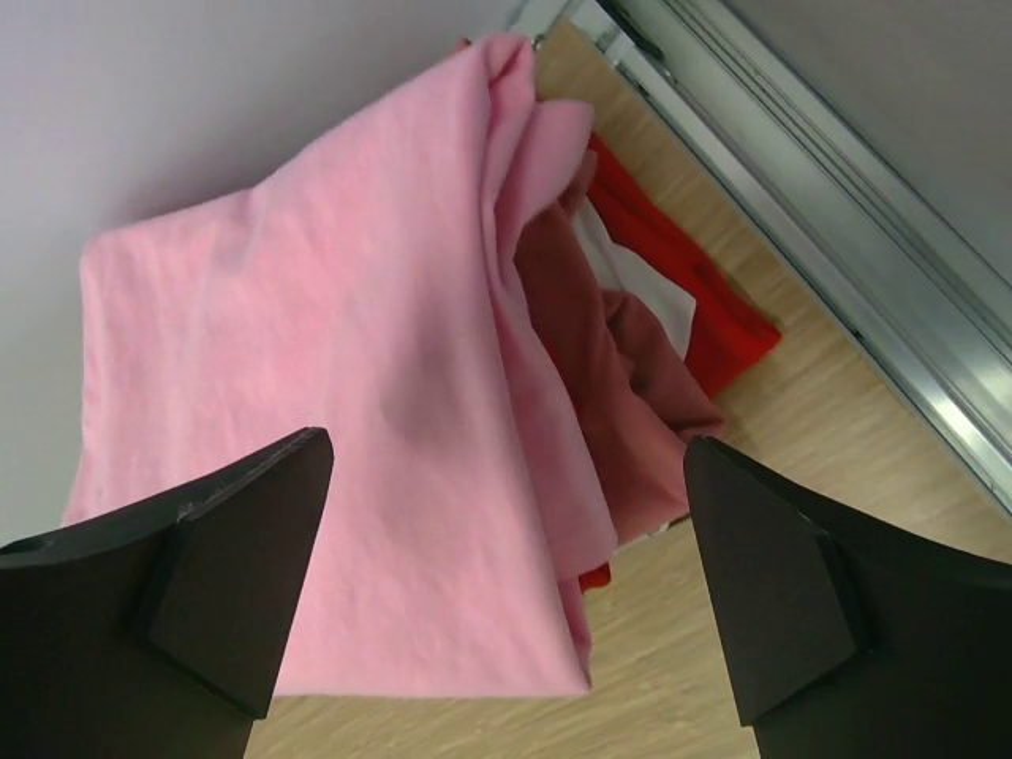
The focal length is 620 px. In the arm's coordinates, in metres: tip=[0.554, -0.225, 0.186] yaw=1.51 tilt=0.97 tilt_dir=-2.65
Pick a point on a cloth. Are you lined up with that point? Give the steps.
Cloth: at (732, 336)
Where the gripper would land if it went straight down: (664, 408)
Gap right in the image ~ 0.009 m
Gap up in the image ~ 0.026 m
Image right, in the arm's axes = (cos(yaw), sin(yaw)) = (cos(1.51), sin(1.51)) = (0.061, 0.998)
Image up, in the arm's axes = (-sin(yaw), cos(yaw)) = (-0.998, 0.061)
Move = gap right * image right + gap up * image up = 0.009 * (0.061, 0.998) + 0.026 * (-0.998, 0.061) = (-0.025, 0.011) m
New position = tip + move = (0.554, -0.225) + (-0.025, 0.011) = (0.529, -0.214) m
Distance to move = sqrt((-0.025)**2 + 0.011**2) = 0.027 m
Lined up (within 0.02 m)? 0.027 >= 0.02, so no
